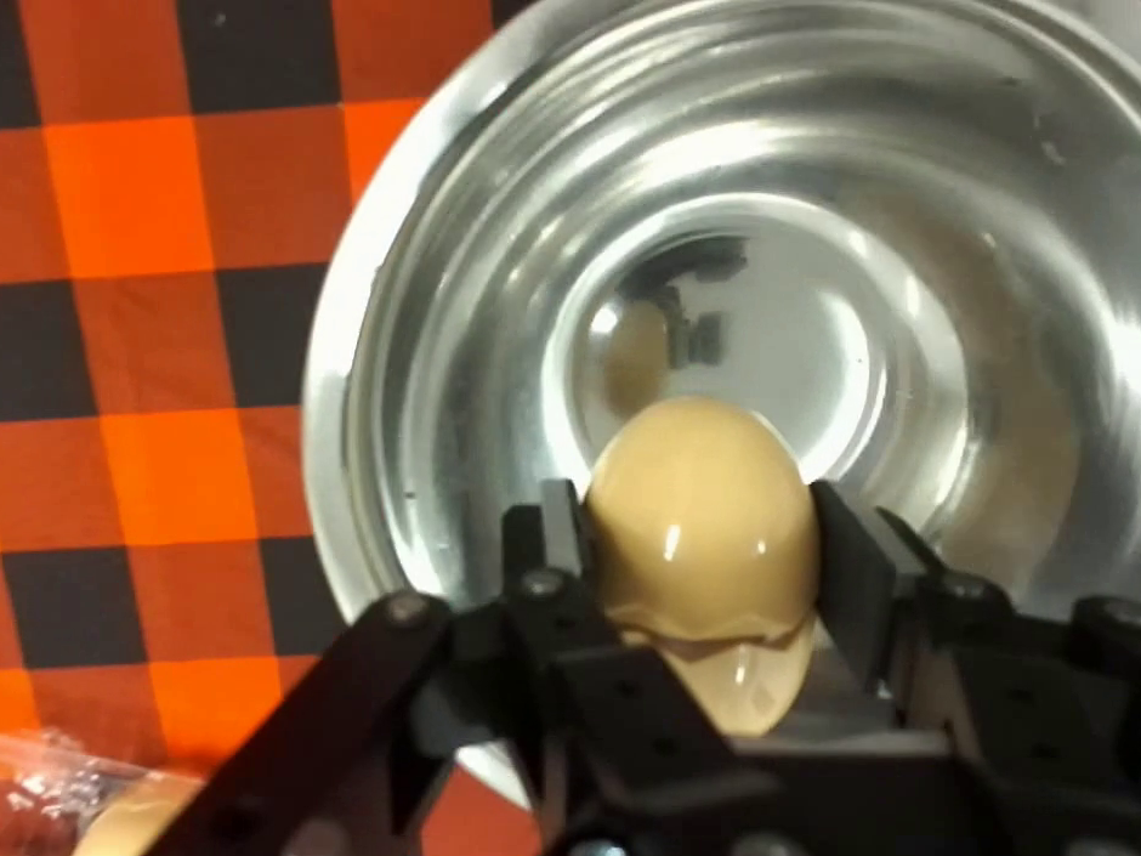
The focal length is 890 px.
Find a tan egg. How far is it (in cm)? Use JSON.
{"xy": [702, 514], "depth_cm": 15.1}
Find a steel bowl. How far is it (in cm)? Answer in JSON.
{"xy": [901, 220], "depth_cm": 21.9}
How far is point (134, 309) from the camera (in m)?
0.251
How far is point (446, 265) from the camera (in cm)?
20.1
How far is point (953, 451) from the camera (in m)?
0.233
